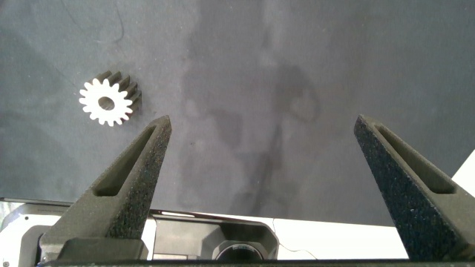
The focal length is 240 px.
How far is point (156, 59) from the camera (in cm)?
24.8
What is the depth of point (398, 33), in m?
0.25
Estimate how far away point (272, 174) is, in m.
0.33
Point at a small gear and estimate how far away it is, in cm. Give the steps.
Position in the image: (111, 102)
Edge pixels: (88, 112), (136, 84)
Apparent span = sqrt((136 - 88)**2 + (112 - 84)**2) = 56 px
Real span ~ 5.4 cm
Distance = focal length * real span / apparent span = 240 * 5.4 / 56 = 23.1 cm
